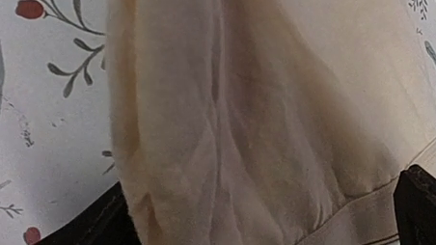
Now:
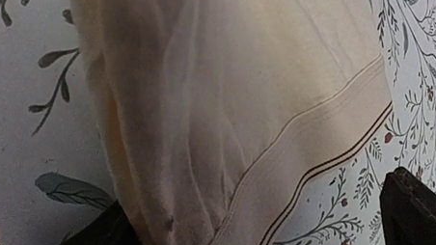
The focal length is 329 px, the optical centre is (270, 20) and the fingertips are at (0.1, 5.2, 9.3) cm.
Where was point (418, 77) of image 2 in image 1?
out of view
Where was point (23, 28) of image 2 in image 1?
[102, 88]
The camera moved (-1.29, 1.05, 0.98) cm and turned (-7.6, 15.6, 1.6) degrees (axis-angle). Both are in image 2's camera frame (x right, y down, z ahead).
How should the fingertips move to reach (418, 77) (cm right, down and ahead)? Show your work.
Match in image 1: out of view, so can't triangulate
Depth ≈ 25.1 cm
Right of the camera ≈ 12.2 cm
Down from the camera ≈ 4.7 cm
From the fingertips = (right, down, depth) - fingertips = (12.2, 4.7, 25.1) - (0.1, 5.2, 9.3) = (12.1, -0.5, 15.8) cm
Would closing now pinch that exact spot? no
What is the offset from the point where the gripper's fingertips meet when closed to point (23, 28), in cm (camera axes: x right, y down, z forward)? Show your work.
Match in image 1: (102, 88)
Lens distortion: too large to triangulate
Depth ≈ 7.4 cm
Right of the camera ≈ -6.9 cm
Down from the camera ≈ 0.2 cm
From the fingertips = (right, down, depth) - fingertips = (-6.9, 0.2, 7.4) - (0.1, 5.2, 9.3) = (-7.0, -5.0, -1.9) cm
Would closing now pinch that exact spot? no
